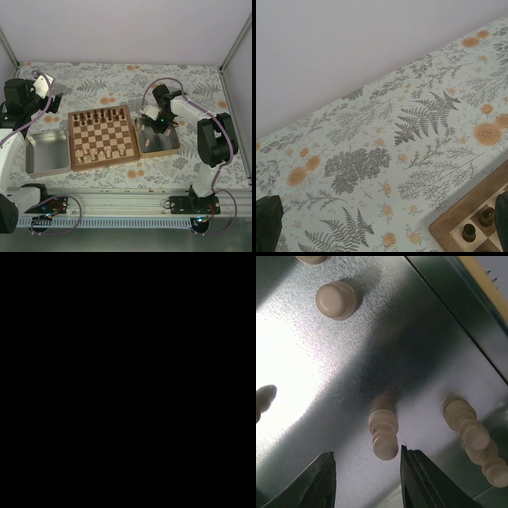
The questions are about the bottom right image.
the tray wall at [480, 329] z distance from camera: 0.11 metres
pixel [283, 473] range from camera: 0.14 metres
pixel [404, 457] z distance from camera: 0.09 metres
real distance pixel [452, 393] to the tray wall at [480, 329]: 0.03 metres
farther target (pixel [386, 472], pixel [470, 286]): pixel [386, 472]
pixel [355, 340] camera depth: 0.11 metres
